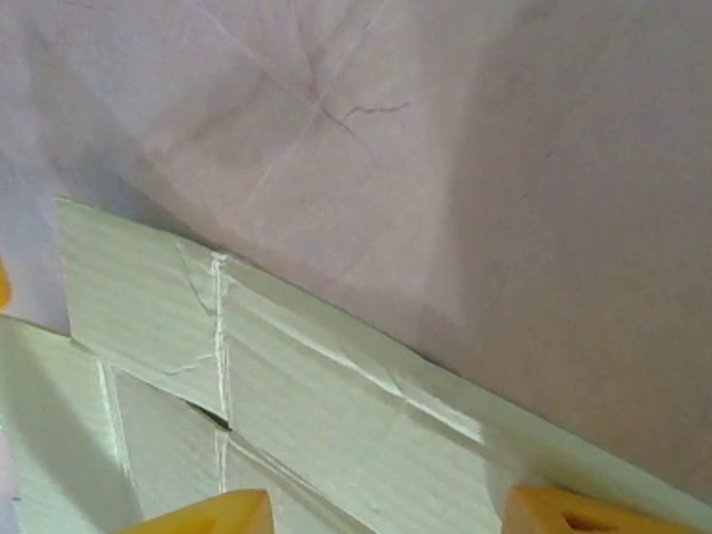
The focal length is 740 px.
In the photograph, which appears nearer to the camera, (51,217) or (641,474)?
(641,474)

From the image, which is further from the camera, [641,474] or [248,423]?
[248,423]

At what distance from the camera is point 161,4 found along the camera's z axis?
112 mm

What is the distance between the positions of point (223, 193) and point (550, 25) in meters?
0.063

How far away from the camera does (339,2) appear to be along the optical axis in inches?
3.40

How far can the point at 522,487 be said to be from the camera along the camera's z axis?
88 mm

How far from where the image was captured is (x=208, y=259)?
12.6cm

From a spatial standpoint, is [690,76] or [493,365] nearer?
[690,76]

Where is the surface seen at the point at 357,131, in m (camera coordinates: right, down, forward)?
(0.000, -0.017, 0.091)

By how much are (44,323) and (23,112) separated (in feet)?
0.196

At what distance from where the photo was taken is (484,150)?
79 mm

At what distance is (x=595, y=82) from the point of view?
0.220 ft

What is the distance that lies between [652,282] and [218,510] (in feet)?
0.174

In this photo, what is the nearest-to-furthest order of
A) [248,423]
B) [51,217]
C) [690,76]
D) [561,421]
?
[690,76] < [561,421] < [248,423] < [51,217]

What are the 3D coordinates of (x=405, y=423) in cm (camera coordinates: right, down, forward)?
(0.7, 2.2, 10.3)

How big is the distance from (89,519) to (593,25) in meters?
0.193

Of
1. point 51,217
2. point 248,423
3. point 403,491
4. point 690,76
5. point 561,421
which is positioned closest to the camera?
point 690,76

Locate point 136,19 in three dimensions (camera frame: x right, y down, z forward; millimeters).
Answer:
(-35, -39, 118)

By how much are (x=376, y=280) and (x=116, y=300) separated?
3.12 inches

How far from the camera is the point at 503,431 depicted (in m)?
0.090

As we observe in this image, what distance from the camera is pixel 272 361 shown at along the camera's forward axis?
0.401ft

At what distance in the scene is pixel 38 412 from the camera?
204 millimetres
